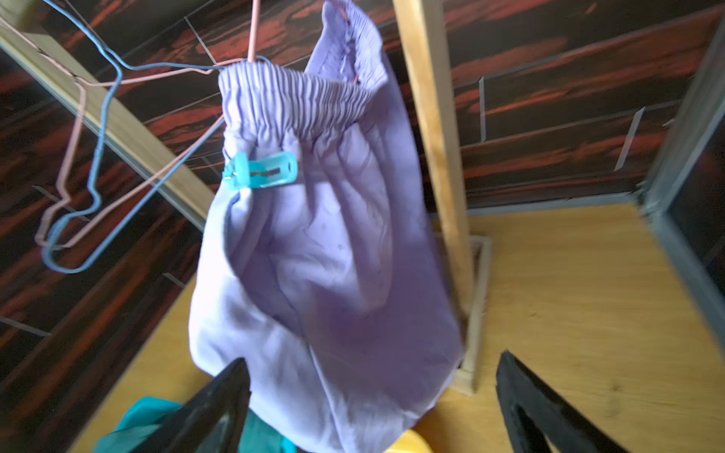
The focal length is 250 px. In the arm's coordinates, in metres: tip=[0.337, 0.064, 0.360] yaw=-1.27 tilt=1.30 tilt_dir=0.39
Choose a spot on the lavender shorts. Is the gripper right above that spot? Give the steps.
Lavender shorts: pixel (325, 255)
Going straight down, the gripper lands: below the picture
Offset right in the picture ~ -0.038 m
Offset up in the picture ~ 0.078 m
Picture right, in the arm's axes = (cos(yaw), sin(yaw)) = (cos(-1.27), sin(-1.27)) = (0.296, -0.955)
Picture up, in the arm's axes = (-sin(yaw), cos(yaw)) = (0.955, 0.296)
Move = offset right * picture right + offset up * picture up = -0.038 * (0.296, -0.955) + 0.078 * (0.955, 0.296) = (0.063, 0.059) m
New position = tip + move = (0.337, 0.064) + (0.063, 0.059) = (0.400, 0.123) m
Length of the move = sqrt(0.063**2 + 0.059**2) = 0.086 m
Lined up (within 0.02 m)? 0.086 >= 0.02, so no
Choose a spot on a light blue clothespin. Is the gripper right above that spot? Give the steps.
Light blue clothespin: pixel (260, 170)
Going straight down, the gripper lands: below the picture
Offset right in the picture ~ -0.049 m
Offset up in the picture ~ 0.088 m
Picture right, in the arm's axes = (cos(yaw), sin(yaw)) = (cos(-1.27), sin(-1.27)) = (0.296, -0.955)
Picture up, in the arm's axes = (-sin(yaw), cos(yaw)) = (0.955, 0.296)
Move = offset right * picture right + offset up * picture up = -0.049 * (0.296, -0.955) + 0.088 * (0.955, 0.296) = (0.070, 0.073) m
New position = tip + move = (0.337, 0.064) + (0.070, 0.073) = (0.407, 0.137) m
Length of the move = sqrt(0.070**2 + 0.073**2) = 0.101 m
Lined up (within 0.02 m)? 0.101 >= 0.02, so no
